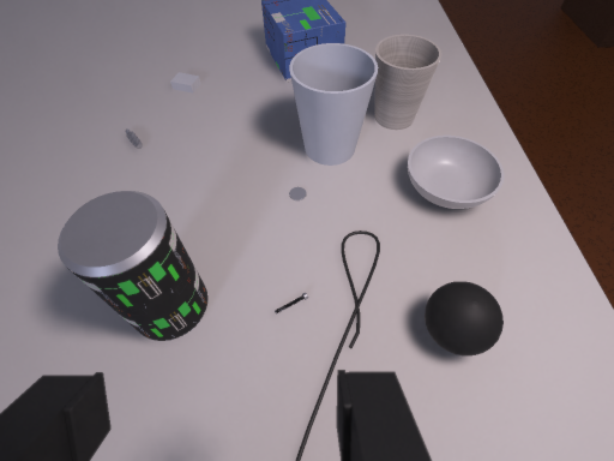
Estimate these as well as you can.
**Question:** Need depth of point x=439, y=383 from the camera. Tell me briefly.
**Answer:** Point x=439, y=383 sits about 290 mm away.

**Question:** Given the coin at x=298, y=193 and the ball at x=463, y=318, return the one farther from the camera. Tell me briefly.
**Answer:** Probably the coin.

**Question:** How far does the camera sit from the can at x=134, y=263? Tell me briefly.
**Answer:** Its depth is about 219 mm.

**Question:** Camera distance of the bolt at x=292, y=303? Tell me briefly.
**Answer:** About 326 mm.

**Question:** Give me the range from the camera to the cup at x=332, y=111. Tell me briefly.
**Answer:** It's about 354 mm away.

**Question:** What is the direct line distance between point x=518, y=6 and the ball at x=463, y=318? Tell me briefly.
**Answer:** Looks like 2593 mm.

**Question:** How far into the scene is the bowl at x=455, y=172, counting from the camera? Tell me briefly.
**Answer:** It's roughly 412 mm from the lens.

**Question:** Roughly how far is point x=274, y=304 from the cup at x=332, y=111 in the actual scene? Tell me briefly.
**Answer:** roughly 189 mm

